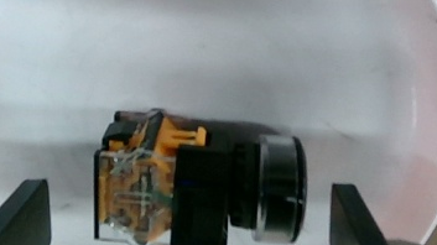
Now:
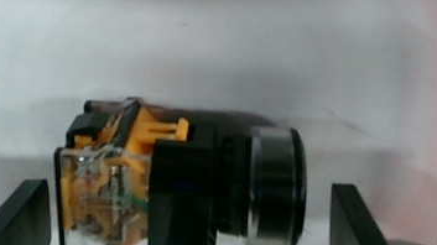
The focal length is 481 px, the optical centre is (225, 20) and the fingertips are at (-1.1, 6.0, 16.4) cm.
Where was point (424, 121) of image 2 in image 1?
[407, 130]
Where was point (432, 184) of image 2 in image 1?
[416, 185]
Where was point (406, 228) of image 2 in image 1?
[395, 223]
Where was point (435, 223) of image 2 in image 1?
[418, 218]
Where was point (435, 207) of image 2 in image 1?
[418, 204]
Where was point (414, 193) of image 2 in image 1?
[400, 192]
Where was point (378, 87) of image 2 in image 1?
[367, 101]
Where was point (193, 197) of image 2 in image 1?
[210, 194]
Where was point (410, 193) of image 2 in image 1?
[397, 192]
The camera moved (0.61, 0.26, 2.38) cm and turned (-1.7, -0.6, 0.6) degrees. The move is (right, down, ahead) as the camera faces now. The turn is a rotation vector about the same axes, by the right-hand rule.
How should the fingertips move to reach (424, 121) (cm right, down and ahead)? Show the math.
In image 1: (407, 130)
Lens distortion: small
Without the rotation = (407, 130) rotated by (1.7, 0.6, -0.6) degrees = (413, 114)
Shift in x = 413 − 424 = -11 px
Pixels from centre = 413 − 225 = 188 px
Depth = (focal length × move right − pixels from centre × move ahead) / shift = (481 × 0.61 − 188 × 2.38) / (-11) = (293.41 − 447.44) / (-11) = -154.03 / (-11) = 14.0 cm
Right of the camera = (x − centre x) × depth / focal length = (424 − 225) × 14.0 / 481 = 5.8 cm
Down from the camera = (y − centre y) × depth / focal length = (121 − 20) × 14.0 / 481 = 2.9 cm
From the fingertips = (right, down, depth) − fingertips = (5.8, 2.9, 14.0) − (-1.1, 6.0, 16.4) = (6.9, -3.1, -2.4) cm
Between the fingers? no
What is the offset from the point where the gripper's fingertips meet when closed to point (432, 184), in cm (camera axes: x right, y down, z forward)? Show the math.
In image 1: (416, 185)
Lens distortion: small
Without the rotation = (416, 185) rotated by (1.7, 0.6, -0.6) degrees = (422, 168)
Shift in y = 168 − 184 = -16 px
Pixels from centre = 168 − 20 = 148 px
Depth = (focal length × move down − pixels from centre × move ahead) / shift = (481 × 0.26 − 148 × 2.38) / (-16) = (125.06 − 352.24) / (-16) = -227.18 / (-16) = 14.2 cm
Right of the camera = (x − centre x) × depth / focal length = (432 − 225) × 14.2 / 481 = 6.1 cm
Down from the camera = (y − centre y) × depth / focal length = (184 − 20) × 14.2 / 481 = 4.8 cm
From the fingertips = (right, down, depth) − fingertips = (6.1, 4.8, 14.2) − (-1.1, 6.0, 16.4) = (7.2, -1.2, -2.2) cm
Between the fingers? no
